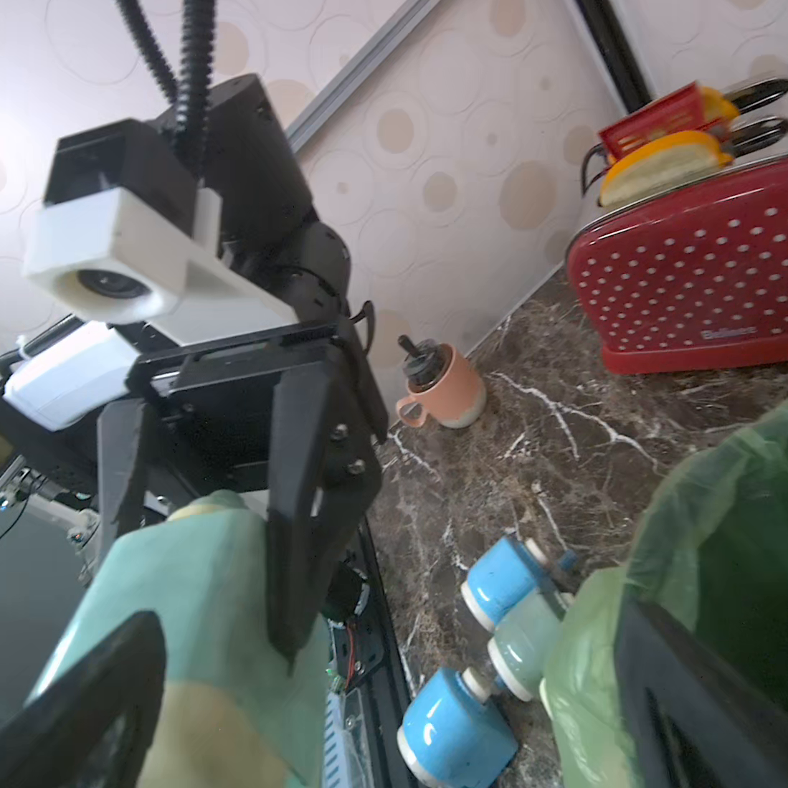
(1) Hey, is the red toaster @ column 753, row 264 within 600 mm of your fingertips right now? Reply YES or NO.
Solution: YES.
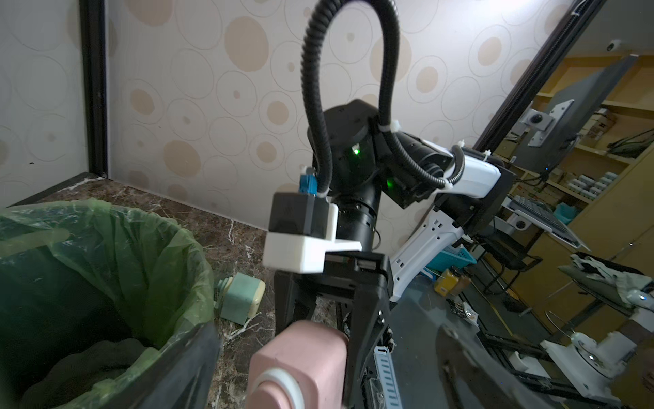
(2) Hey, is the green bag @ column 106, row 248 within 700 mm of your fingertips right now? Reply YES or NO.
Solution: YES.
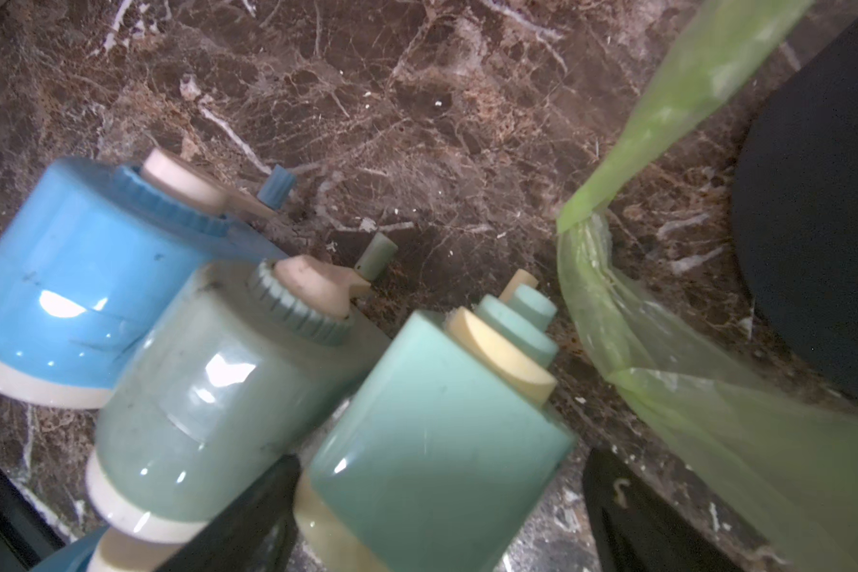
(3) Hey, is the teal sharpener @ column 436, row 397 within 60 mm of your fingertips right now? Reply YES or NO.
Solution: YES.
